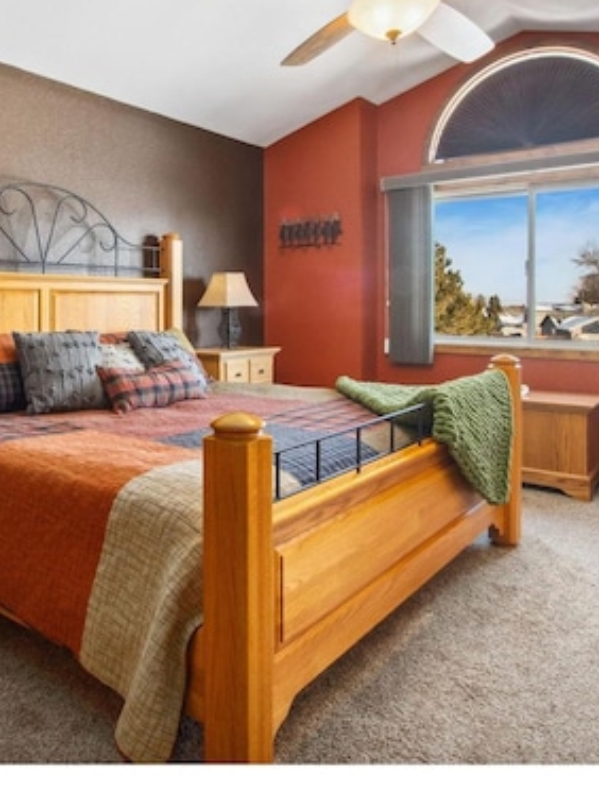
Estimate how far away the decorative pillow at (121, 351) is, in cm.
310.7
